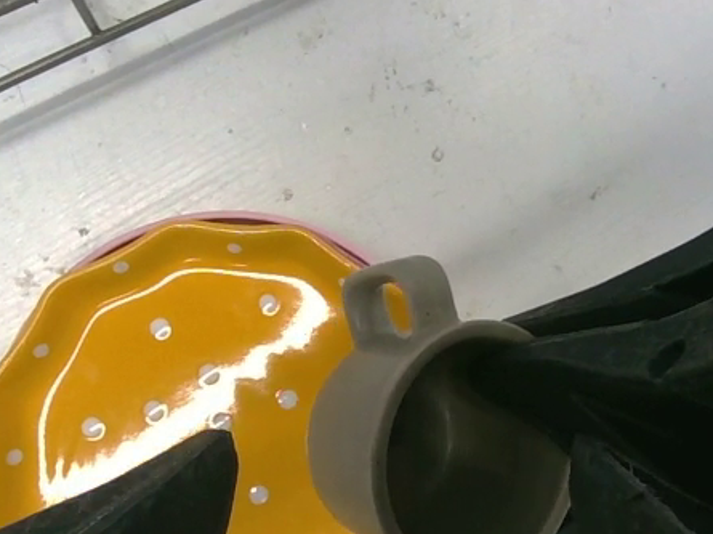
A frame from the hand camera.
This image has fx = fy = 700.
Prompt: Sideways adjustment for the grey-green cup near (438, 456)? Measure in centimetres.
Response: Right 0.9 centimeters

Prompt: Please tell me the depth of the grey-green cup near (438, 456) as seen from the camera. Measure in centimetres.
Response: 20.1 centimeters

